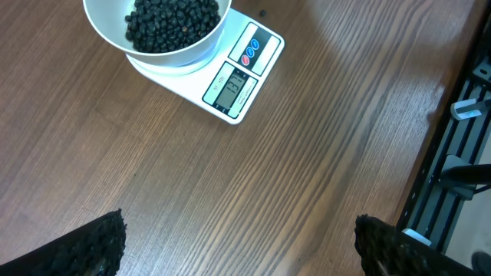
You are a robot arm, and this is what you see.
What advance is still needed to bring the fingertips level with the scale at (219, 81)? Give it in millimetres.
272
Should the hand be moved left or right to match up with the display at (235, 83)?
left
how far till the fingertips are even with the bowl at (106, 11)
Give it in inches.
10.4
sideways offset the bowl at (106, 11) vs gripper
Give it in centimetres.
16.9 to the left
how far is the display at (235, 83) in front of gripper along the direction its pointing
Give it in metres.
0.276
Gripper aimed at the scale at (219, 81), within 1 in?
no
